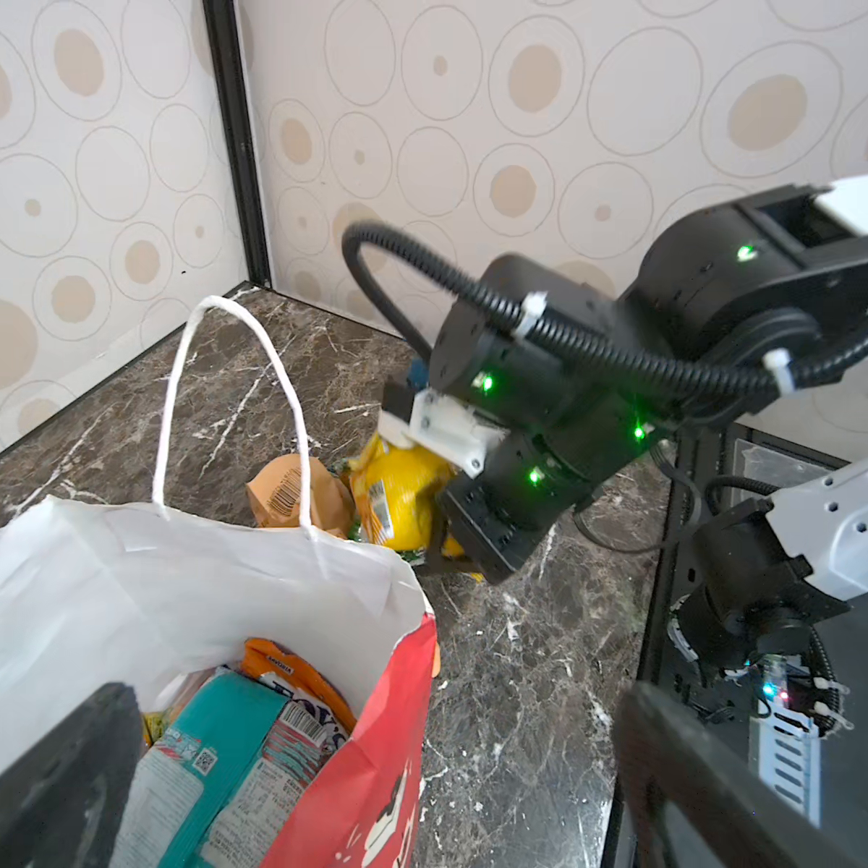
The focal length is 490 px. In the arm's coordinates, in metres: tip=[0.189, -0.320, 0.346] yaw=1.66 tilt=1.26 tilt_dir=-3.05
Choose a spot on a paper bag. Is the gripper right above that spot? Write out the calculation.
Paper bag: pixel (366, 751)
Where the gripper would land: (372, 826)
Offset right in the picture ≈ -0.002 m
Offset up in the picture ≈ 0.017 m
Picture right, in the arm's axes = (cos(yaw), sin(yaw)) = (cos(1.66), sin(1.66)) = (-0.089, 0.996)
Picture up, in the arm's axes = (-sin(yaw), cos(yaw)) = (-0.996, -0.089)
Move = offset right · picture right + offset up · picture up = -0.002 · (-0.089, 0.996) + 0.017 · (-0.996, -0.089) = (-0.017, -0.004) m
Goal = tip + move = (0.189, -0.320) + (-0.017, -0.004) = (0.172, -0.324) m
Distance to move = √((-0.017)² + (-0.004)²) = 0.017 m
Lined up (within 0.02 m)? 0.017 < 0.02, so yes
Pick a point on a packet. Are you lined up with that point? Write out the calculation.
Packet: pixel (398, 489)
Where the gripper would land: (372, 826)
Offset right in the picture ≈ 0.019 m
Offset up in the picture ≈ 0.193 m
Picture right, in the arm's axes = (cos(yaw), sin(yaw)) = (cos(1.66), sin(1.66)) = (-0.089, 0.996)
Picture up, in the arm's axes = (-sin(yaw), cos(yaw)) = (-0.996, -0.089)
Move = offset right · picture right + offset up · picture up = 0.019 · (-0.089, 0.996) + 0.193 · (-0.996, -0.089) = (-0.194, 0.002) m
Goal = tip + move = (0.189, -0.320) + (-0.194, 0.002) = (-0.005, -0.318) m
Distance to move = √((-0.194)² + 0.002²) = 0.194 m
Lined up (within 0.02 m)? 0.194 ≥ 0.02, so no
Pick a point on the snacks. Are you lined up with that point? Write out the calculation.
Snacks: pixel (215, 743)
Where the gripper would land: (372, 826)
Offset right in the picture ≈ -0.106 m
Offset up in the picture ≈ 0.069 m
Picture right, in the arm's axes = (cos(yaw), sin(yaw)) = (cos(1.66), sin(1.66)) = (-0.089, 0.996)
Picture up, in the arm's axes = (-sin(yaw), cos(yaw)) = (-0.996, -0.089)
Move = offset right · picture right + offset up · picture up = -0.106 · (-0.089, 0.996) + 0.069 · (-0.996, -0.089) = (-0.059, -0.112) m
Goal = tip + move = (0.189, -0.320) + (-0.059, -0.112) = (0.130, -0.432) m
Distance to move = √((-0.059)² + (-0.112)²) = 0.127 m
Lined up (within 0.02 m)? 0.127 ≥ 0.02, so no
